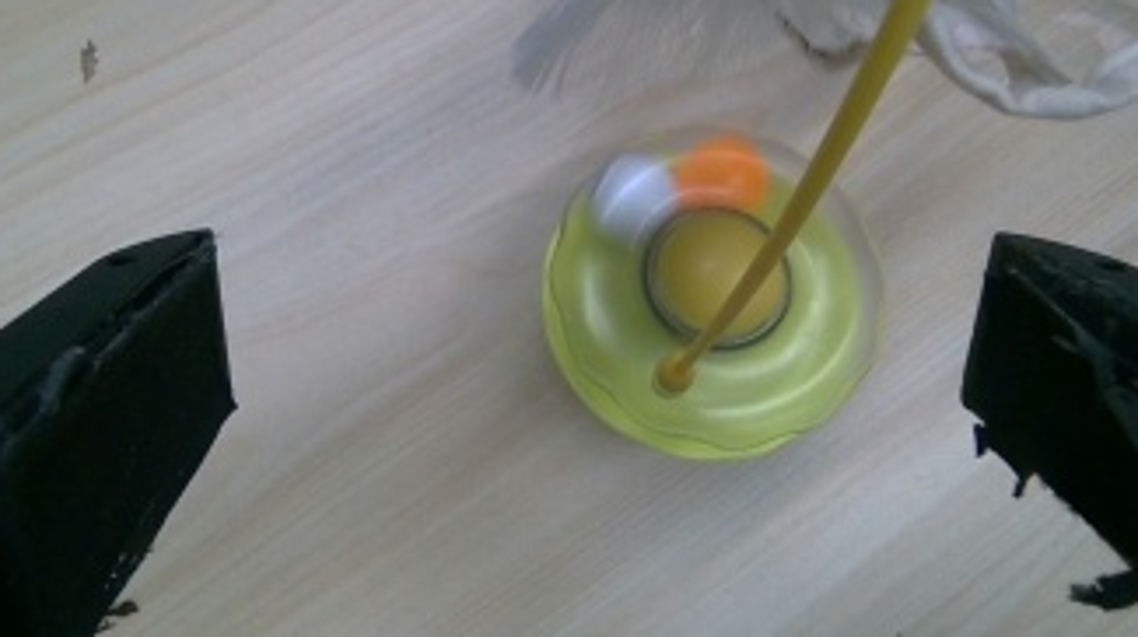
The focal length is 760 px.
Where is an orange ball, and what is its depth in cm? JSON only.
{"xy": [723, 176], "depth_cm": 20.4}
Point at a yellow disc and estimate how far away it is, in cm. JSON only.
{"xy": [709, 243], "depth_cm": 19.6}
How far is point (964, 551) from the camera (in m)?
0.229
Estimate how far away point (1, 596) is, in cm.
5.7
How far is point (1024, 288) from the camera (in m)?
0.079
